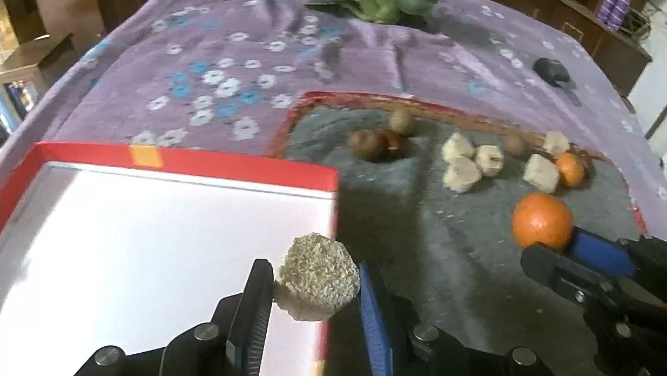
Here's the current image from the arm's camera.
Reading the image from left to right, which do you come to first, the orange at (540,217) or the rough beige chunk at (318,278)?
The rough beige chunk.
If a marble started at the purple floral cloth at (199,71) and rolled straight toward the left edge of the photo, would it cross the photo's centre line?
No.
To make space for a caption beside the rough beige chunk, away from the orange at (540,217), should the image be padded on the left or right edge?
Left.
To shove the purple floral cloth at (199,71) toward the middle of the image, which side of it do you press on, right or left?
Left.
